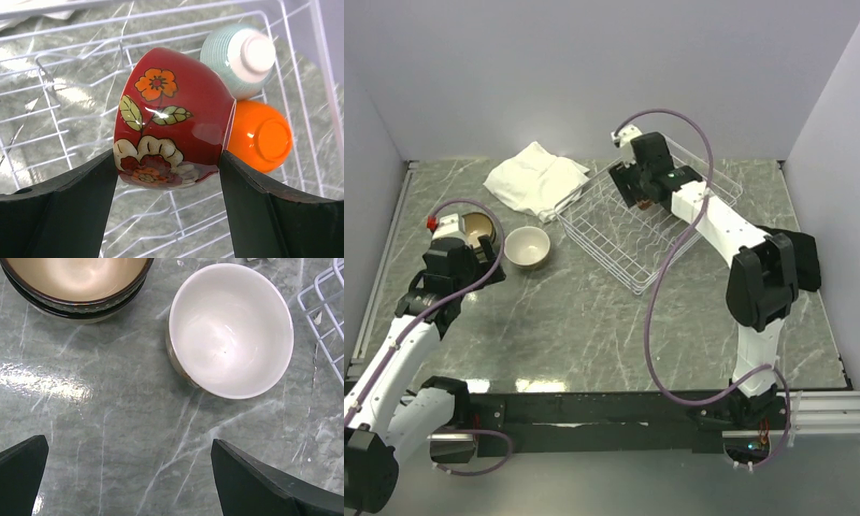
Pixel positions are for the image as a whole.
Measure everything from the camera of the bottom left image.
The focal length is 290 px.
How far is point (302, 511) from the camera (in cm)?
6.6
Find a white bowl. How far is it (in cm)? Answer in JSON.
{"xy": [229, 330], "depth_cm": 28.8}
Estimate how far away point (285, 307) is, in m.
0.25
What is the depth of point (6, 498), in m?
0.11
